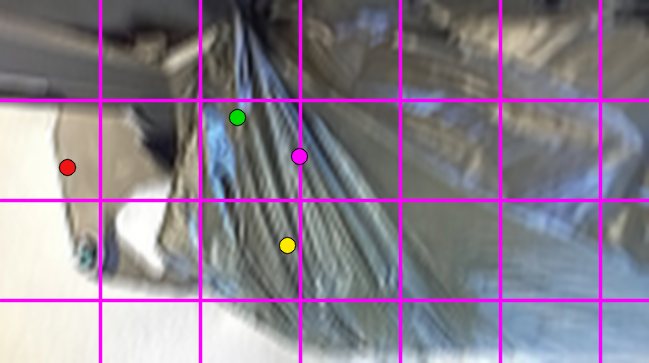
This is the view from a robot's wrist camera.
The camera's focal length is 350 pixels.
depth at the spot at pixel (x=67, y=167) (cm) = 57.5
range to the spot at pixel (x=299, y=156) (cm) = 13.7
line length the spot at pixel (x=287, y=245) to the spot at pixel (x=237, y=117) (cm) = 5.9
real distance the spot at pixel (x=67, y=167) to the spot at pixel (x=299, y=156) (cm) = 60.1
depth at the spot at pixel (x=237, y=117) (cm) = 14.1
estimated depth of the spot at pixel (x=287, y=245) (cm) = 15.5
